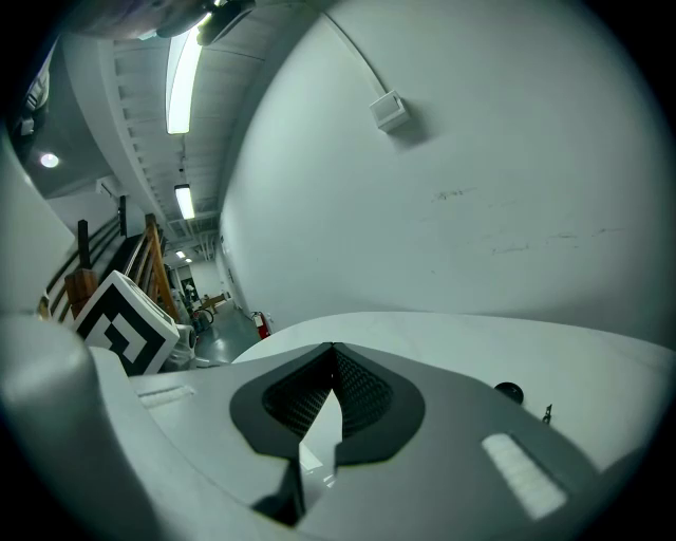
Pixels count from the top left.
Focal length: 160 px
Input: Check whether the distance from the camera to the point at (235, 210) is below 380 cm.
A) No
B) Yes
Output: B) Yes
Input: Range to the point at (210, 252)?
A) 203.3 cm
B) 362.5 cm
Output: B) 362.5 cm
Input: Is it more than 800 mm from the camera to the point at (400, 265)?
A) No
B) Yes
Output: A) No
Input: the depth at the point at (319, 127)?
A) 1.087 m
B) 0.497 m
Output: B) 0.497 m
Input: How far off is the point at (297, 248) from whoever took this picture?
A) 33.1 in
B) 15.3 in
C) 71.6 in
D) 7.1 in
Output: A) 33.1 in
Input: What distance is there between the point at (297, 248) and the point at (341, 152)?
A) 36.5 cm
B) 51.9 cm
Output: B) 51.9 cm
